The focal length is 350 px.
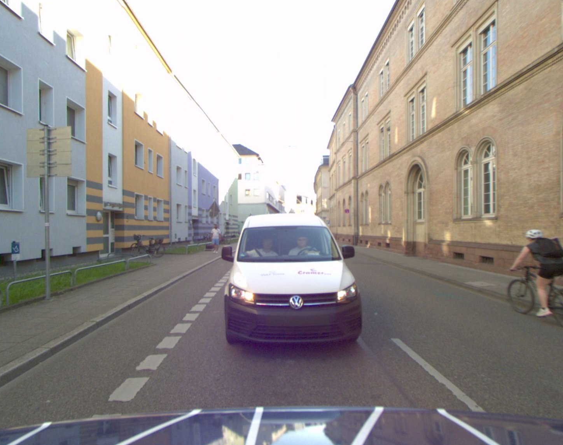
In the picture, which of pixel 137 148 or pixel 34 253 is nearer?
pixel 34 253

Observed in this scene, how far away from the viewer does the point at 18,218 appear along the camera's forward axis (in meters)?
9.56

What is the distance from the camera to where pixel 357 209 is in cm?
3157

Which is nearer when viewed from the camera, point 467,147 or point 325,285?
point 325,285

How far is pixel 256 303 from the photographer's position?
4057mm

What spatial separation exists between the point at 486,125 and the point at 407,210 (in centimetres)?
775

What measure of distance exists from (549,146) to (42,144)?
12022mm

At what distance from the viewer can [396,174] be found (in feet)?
71.0

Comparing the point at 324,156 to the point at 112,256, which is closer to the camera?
the point at 112,256

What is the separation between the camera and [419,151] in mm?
18193

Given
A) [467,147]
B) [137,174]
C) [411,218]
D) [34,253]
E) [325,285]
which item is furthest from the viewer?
[411,218]

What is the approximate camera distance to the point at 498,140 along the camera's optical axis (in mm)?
11814

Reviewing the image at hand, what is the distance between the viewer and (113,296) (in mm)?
8074

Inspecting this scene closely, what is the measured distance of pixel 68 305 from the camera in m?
7.03

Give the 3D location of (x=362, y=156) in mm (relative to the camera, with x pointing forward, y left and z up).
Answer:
(30536, -6766, 5556)

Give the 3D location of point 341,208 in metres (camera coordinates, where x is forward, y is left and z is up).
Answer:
(38.43, -6.24, 1.43)

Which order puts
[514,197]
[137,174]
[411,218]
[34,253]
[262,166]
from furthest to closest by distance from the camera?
[262,166], [411,218], [137,174], [514,197], [34,253]

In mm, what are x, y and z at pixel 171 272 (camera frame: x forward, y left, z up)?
(12439, 4002, -1806)

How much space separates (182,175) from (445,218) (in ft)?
60.6

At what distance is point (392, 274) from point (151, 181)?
14117mm

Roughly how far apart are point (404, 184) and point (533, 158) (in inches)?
392

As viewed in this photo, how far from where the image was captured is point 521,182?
35.4 ft

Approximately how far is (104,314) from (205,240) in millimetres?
24988
